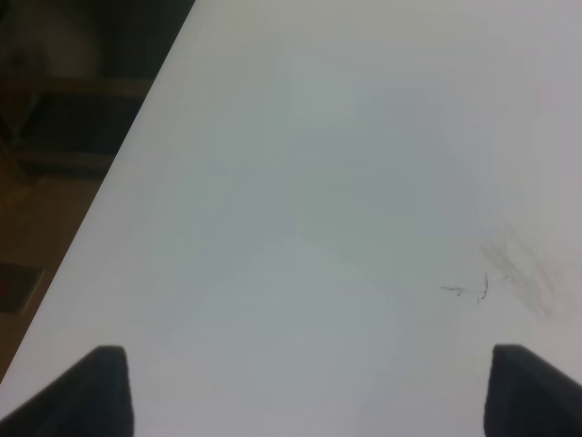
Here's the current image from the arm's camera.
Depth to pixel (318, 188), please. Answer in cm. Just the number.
45.1

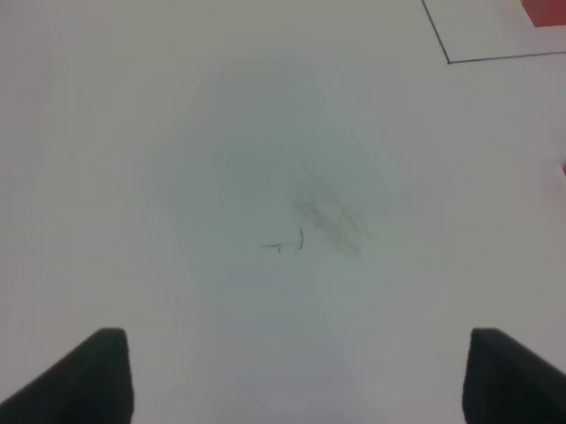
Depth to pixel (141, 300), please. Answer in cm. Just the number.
37.4

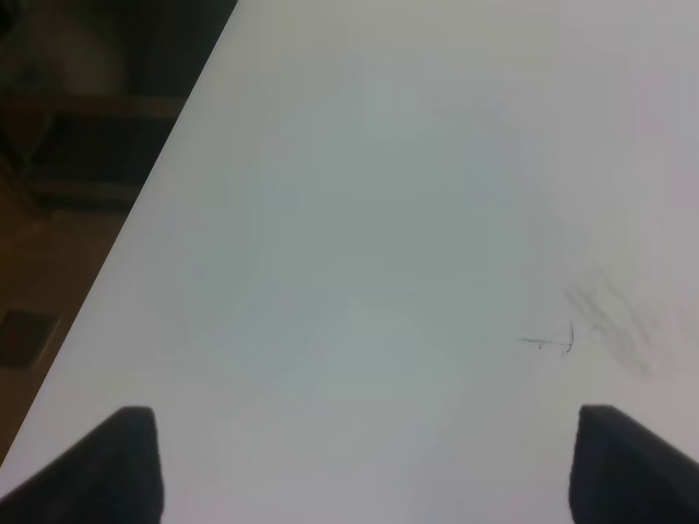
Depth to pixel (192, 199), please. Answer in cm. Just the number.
47.7

